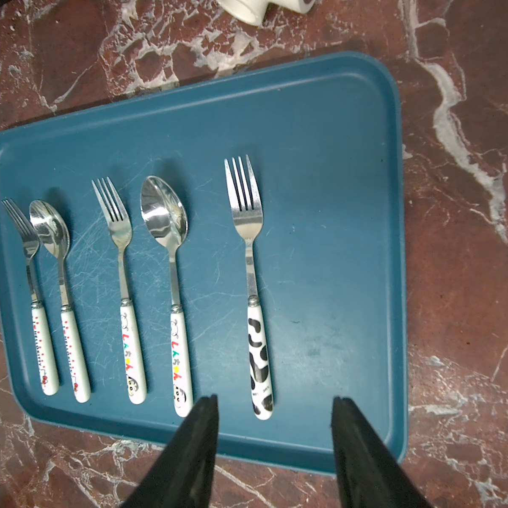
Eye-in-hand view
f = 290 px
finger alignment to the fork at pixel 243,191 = Left: 2 centimetres and up: 3 centimetres
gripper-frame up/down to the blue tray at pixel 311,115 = Up: 8 centimetres
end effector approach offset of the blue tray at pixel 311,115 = 15 centimetres
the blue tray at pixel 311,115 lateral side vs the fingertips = Right
